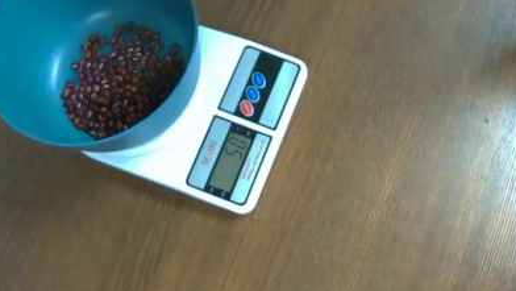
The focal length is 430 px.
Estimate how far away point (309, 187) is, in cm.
38.4
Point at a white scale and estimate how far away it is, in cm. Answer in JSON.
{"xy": [209, 158], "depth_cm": 37.4}
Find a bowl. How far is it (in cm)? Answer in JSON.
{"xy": [61, 5], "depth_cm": 36.0}
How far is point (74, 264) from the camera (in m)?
0.384
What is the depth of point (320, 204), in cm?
38.0
